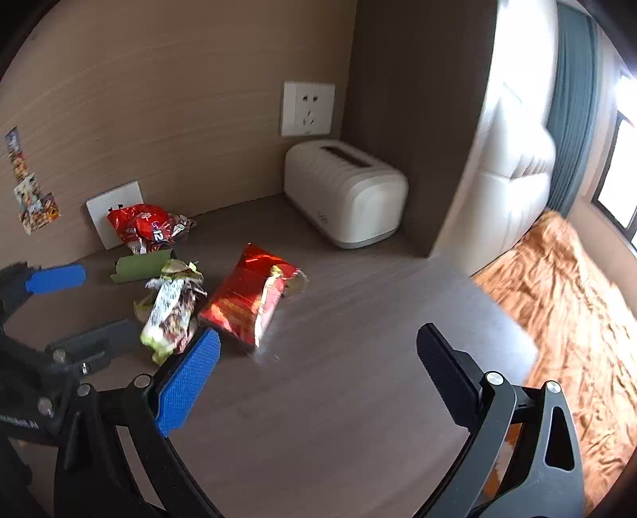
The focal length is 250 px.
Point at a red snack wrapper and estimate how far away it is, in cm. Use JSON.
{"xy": [242, 306], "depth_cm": 18.5}
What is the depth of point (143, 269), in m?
0.22
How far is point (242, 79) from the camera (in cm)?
23.1
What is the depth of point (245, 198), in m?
0.35
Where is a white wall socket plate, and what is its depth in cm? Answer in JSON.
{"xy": [308, 103], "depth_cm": 29.7}
